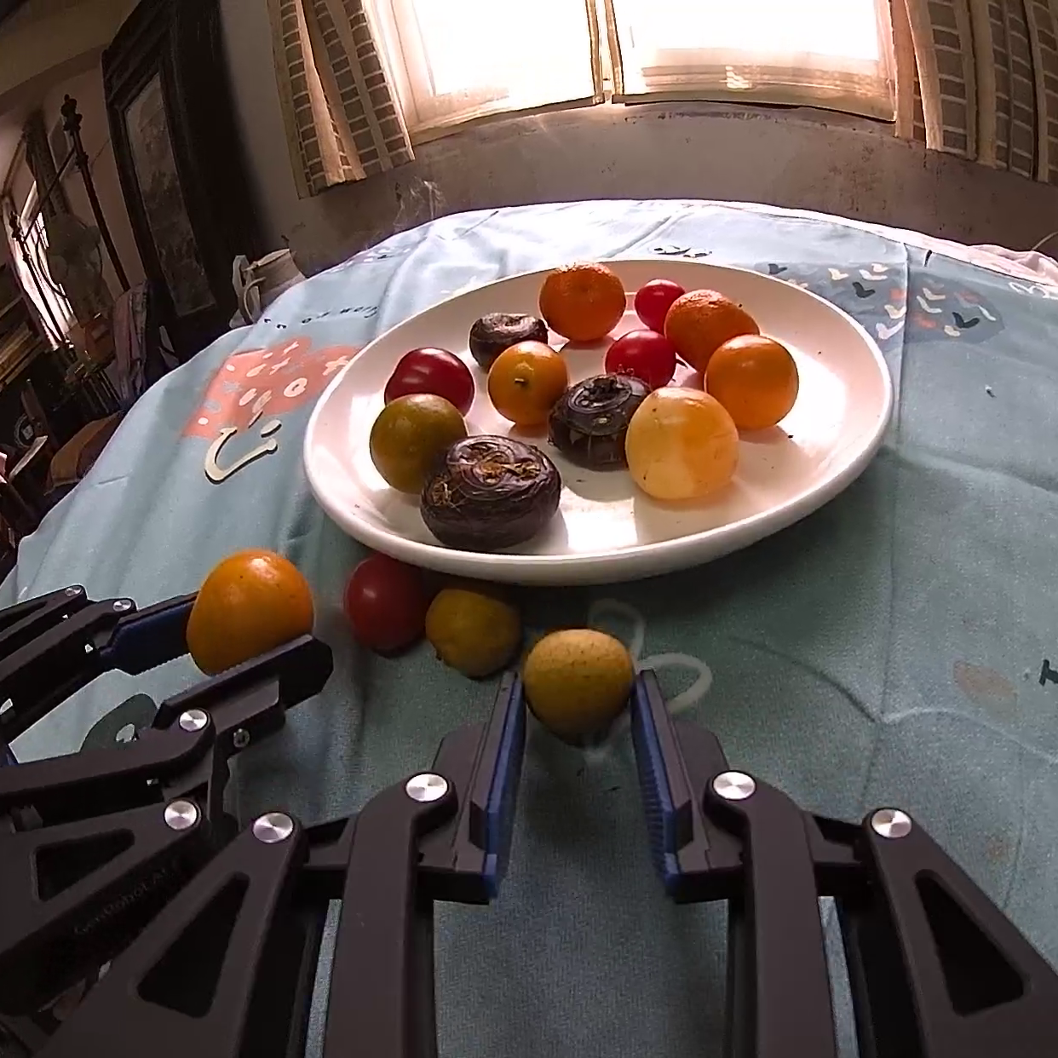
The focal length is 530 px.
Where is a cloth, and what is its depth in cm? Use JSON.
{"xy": [1017, 640], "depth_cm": 12.0}
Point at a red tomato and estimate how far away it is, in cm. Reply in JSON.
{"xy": [435, 370], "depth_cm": 20.8}
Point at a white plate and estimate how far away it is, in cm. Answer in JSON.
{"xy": [611, 532], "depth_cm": 17.4}
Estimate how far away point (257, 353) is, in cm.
35.8
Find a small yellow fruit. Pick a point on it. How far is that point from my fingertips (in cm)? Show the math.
Where the fingertips would meet: at (587, 700), depth ≈ 12.9 cm
Small yellow fruit: at (577, 675), depth ≈ 11.5 cm
Ahead = object depth - fingertip depth = 11.5 - 12.9 = -1.4 cm
Right of the fingertips ≈ -0.2 cm
Down from the fingertips ≈ -1.0 cm
Straight-line distance = sqrt(ahead^2 + right^2 + down^2) = sqrt((-1.4)^2 + (-0.2)^2 + (-1.0)^2) = 1.7 cm
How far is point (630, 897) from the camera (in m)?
0.103
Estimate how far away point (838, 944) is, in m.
0.083
